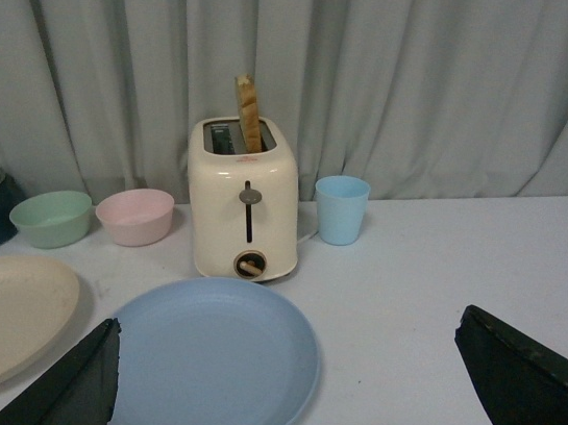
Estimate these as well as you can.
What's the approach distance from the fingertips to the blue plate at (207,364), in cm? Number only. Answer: 21.5
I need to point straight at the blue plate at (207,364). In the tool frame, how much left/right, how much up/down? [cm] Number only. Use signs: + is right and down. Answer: (-3.9, 25.6)
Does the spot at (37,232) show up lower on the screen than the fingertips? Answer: no
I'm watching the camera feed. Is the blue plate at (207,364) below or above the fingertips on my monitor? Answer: below
